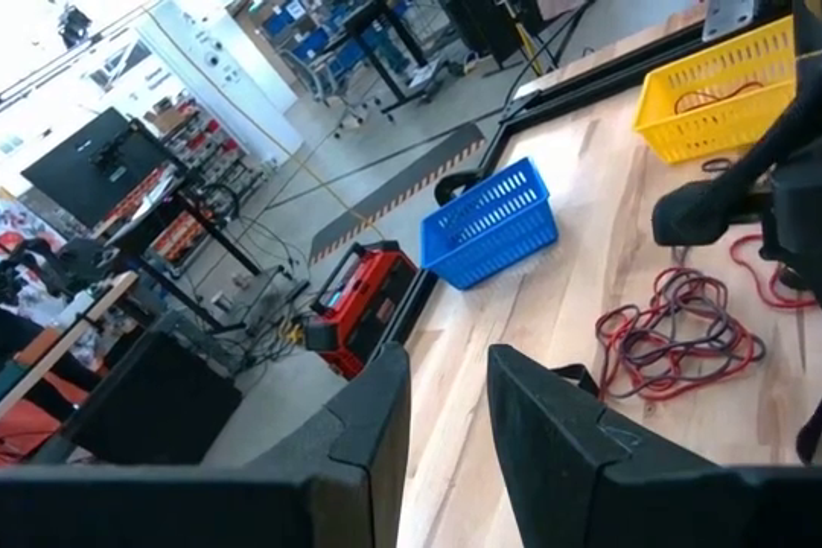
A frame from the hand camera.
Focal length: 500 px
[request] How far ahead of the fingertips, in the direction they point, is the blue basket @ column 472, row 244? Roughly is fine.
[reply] About 40 cm along the axis.
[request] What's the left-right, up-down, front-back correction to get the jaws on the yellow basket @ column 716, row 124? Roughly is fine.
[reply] 27 cm to the right, 4 cm up and 36 cm forward, relative to the hand.
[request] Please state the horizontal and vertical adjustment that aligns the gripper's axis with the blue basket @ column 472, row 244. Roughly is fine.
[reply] To center the blue basket @ column 472, row 244 on the tool axis, the gripper moves 6 cm to the right and 9 cm down.
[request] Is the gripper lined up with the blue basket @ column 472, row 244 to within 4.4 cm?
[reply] no
